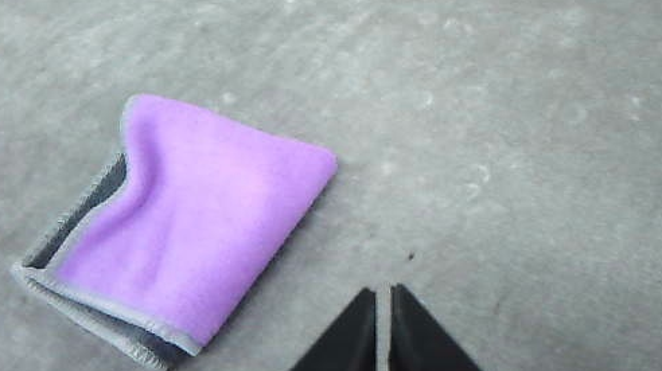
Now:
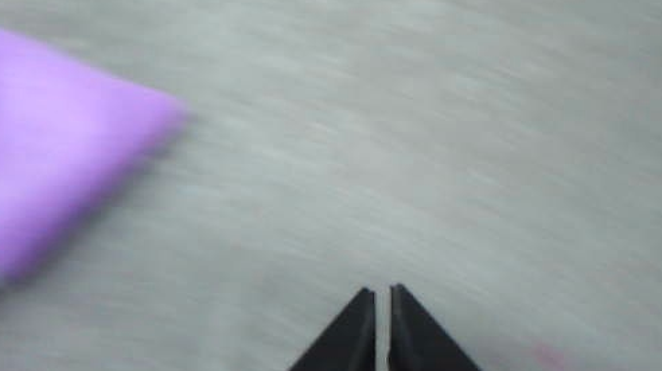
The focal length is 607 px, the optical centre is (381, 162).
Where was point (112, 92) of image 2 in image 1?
[272, 151]
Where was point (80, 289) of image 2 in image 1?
[263, 350]
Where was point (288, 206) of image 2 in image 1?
[451, 254]
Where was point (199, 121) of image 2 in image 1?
[352, 169]
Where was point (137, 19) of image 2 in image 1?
[282, 68]
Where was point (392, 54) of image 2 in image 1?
[539, 77]
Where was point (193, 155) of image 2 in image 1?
[350, 204]
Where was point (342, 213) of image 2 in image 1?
[508, 258]
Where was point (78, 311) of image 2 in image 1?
out of view
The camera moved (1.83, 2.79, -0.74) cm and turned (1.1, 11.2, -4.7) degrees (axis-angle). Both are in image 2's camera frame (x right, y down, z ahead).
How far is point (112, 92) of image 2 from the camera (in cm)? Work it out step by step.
Match in image 1: (272, 151)
Lens distortion: small
Corrected for the turn = (272, 151) rotated by (-1.1, -11.2, 4.7) degrees = (144, 148)
Disparity in y = 148 - 92 = 56 px
Pixels from centre = 148 - 162 = -14 px
Depth = (focal length * move down - pixels from centre * move ahead) / disparity = (607 * 2.79 - (-14) * (-0.74)) / 56 = (1693.53 - 10.36) / 56 = 1683.17 / 56 = 30.1 cm
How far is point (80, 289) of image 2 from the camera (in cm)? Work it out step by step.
Match in image 1: (263, 350)
Lens distortion: small
Corrected for the turn = (263, 350) rotated by (-1.1, -11.2, 4.7) degrees = (115, 359)
Disparity in y = 359 - 289 = 70 px
Pixels from centre = 359 - 162 = 197 px
Depth = (focal length * move down - pixels from centre * move ahead) / disparity = (607 * 2.79 - 197 * (-0.74)) / 70 = (1693.53 - (-145.78)) / 70 = 1839.31 / 70 = 26.3 cm
